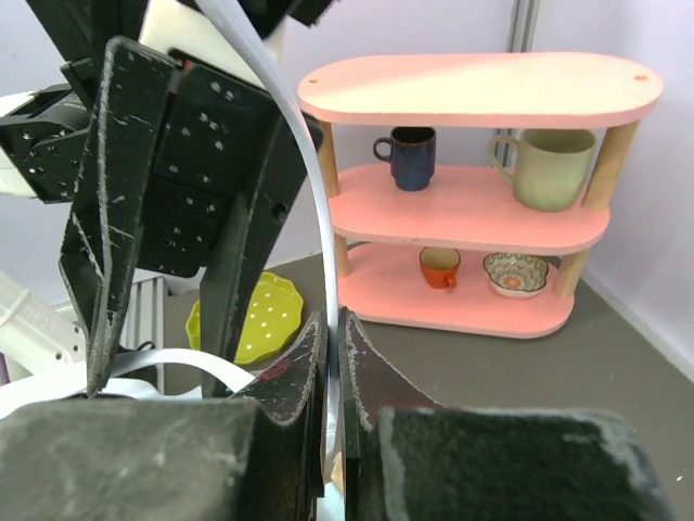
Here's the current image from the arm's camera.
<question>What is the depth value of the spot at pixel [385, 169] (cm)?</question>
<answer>67</answer>
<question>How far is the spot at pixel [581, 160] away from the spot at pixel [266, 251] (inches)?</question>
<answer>19</answer>
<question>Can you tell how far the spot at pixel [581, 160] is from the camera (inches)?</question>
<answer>20</answer>
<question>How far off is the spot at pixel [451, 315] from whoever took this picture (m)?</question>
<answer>0.66</answer>
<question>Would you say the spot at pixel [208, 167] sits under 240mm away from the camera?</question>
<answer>yes</answer>
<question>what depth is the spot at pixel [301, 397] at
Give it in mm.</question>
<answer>79</answer>
